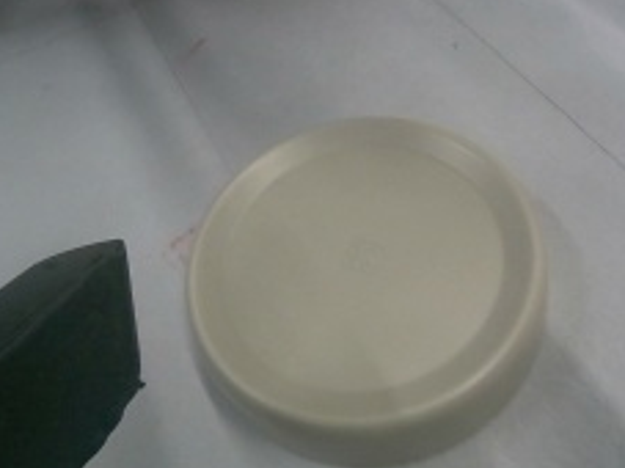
Grasp planning: width of the lid near (367, 284)?

Approximately 3.1 in.

How far does the lid near (367, 284) lie from the point of view of this shot?

5.1 in or so.

